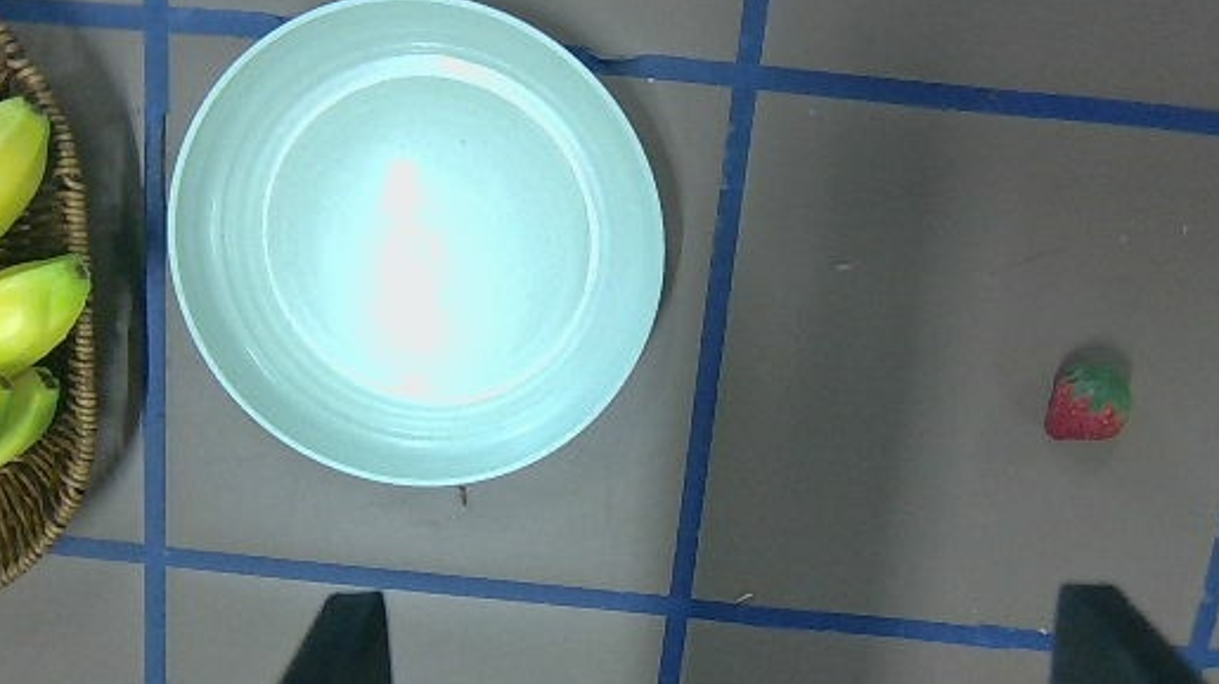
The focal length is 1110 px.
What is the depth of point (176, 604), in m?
0.504
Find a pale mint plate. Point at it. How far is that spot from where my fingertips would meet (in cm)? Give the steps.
Where the fingertips would meet: pixel (718, 613), depth: about 15.9 cm
Pale mint plate: pixel (417, 218), depth: about 45.3 cm
Ahead = object depth - fingertip depth = 45.3 - 15.9 = 29.4 cm
Right of the fingertips: about -10.2 cm
Down from the fingertips: about -9.0 cm
Straight-line distance = sqrt(ahead^2 + right^2 + down^2) = sqrt(29.4^2 + (-10.2)^2 + (-9.0)^2) = 32.4 cm
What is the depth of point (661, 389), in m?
0.476
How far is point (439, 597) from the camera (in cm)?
50.2
